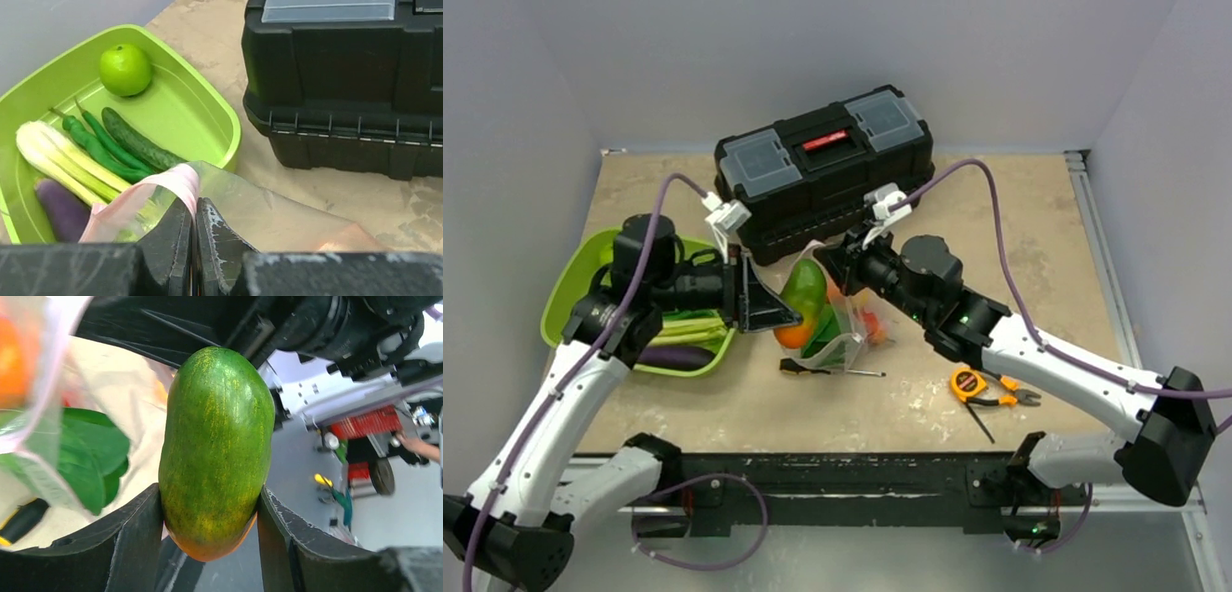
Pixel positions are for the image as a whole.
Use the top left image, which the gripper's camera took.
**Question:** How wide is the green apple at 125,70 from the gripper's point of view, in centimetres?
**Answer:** 7.8 cm

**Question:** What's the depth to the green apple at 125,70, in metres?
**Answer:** 0.598 m

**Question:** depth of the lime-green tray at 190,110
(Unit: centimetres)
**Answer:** 57.8 cm

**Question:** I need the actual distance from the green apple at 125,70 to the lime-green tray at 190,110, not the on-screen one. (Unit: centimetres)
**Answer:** 11.4 cm

